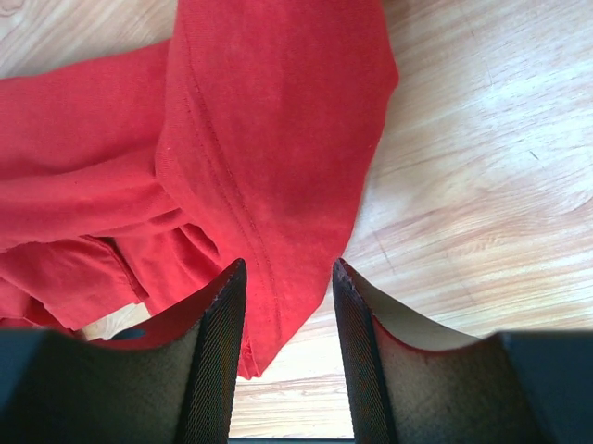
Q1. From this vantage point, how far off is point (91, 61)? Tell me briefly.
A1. It's 17.9cm away.

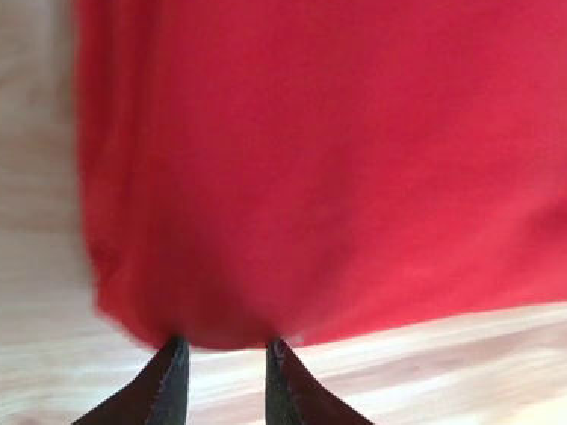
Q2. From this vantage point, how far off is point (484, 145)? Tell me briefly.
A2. It's 17.7cm away.

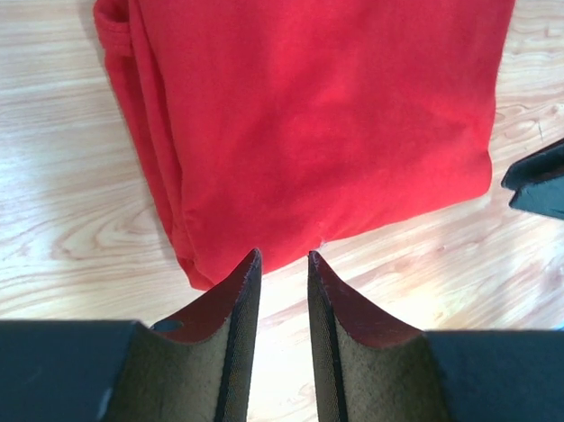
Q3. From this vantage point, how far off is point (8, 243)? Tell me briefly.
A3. It's 17.4cm away.

